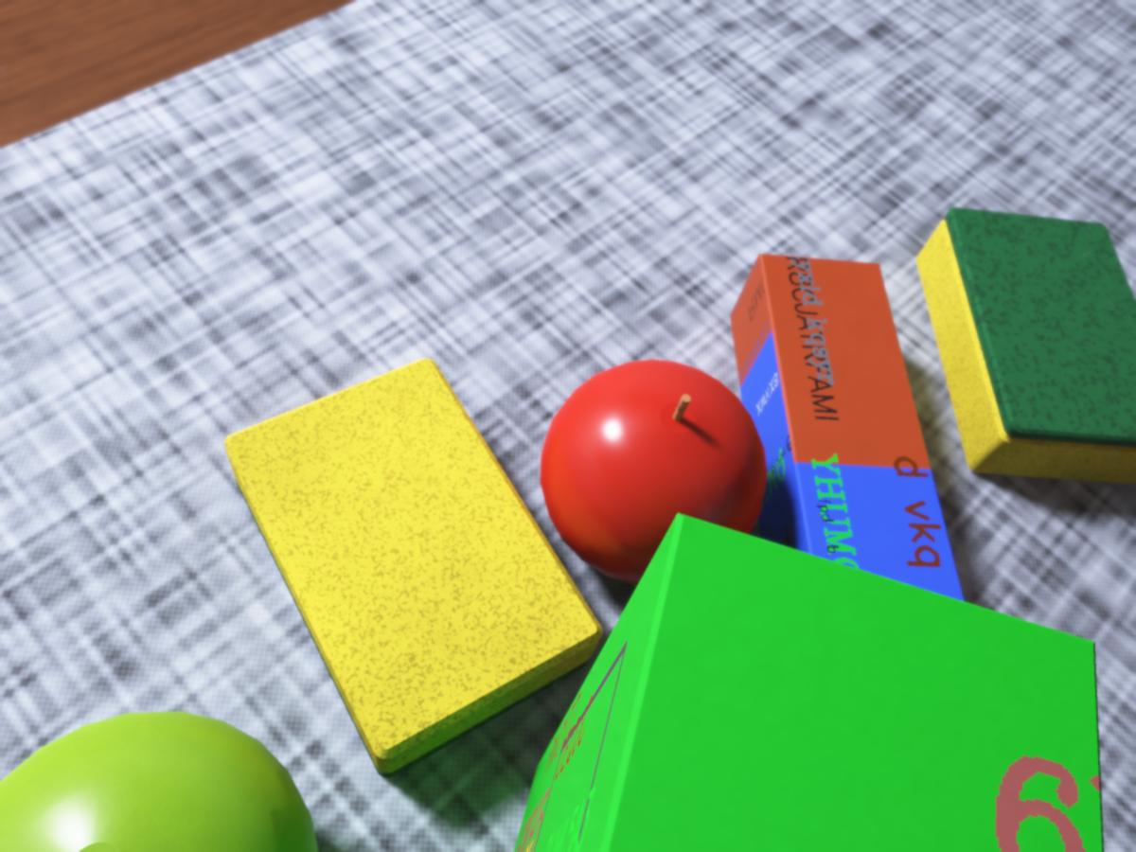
Which of pixel column 757, row 786 and the sponge located at column 1035, row 344 is the camera farther from? -> The sponge located at column 1035, row 344.
Using depth, how far is pixel column 208, row 730 from the sponge located at column 1035, row 344? -> 29.8 cm.
camera to pixel column 1044, row 378 distance pls -> 33.3 cm.
